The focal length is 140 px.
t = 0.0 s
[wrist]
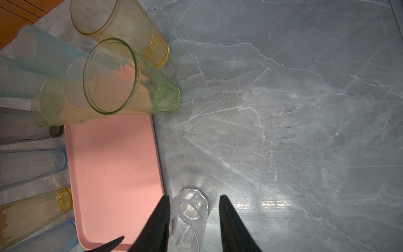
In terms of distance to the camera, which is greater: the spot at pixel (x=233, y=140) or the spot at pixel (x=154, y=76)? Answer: The spot at pixel (x=233, y=140)
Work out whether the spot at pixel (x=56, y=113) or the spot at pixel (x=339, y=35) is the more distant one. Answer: The spot at pixel (x=56, y=113)
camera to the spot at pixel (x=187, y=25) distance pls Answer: 11.3in
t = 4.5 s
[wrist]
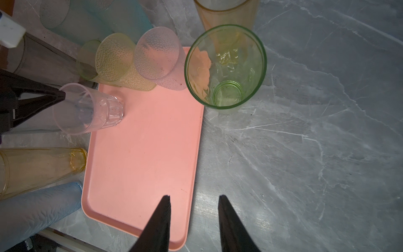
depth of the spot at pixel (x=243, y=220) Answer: 10.2in
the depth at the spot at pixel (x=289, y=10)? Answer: 10.3in
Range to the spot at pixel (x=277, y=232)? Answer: 9.6in
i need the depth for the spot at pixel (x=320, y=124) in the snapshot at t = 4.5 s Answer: 9.4in
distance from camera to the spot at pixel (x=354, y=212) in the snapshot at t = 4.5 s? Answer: 8.6in
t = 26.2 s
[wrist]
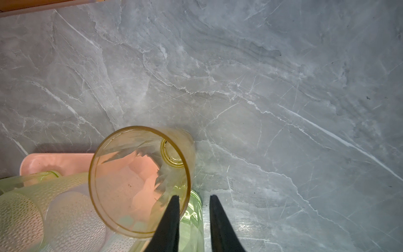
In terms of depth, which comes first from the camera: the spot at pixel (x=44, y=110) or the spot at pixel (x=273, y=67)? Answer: The spot at pixel (x=273, y=67)
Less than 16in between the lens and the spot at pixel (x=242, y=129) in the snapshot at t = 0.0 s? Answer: Yes
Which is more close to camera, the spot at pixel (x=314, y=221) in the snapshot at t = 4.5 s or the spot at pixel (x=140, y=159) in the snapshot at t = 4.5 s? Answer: The spot at pixel (x=314, y=221) in the snapshot at t = 4.5 s
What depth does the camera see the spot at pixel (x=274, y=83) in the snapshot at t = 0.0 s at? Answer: 9.3in
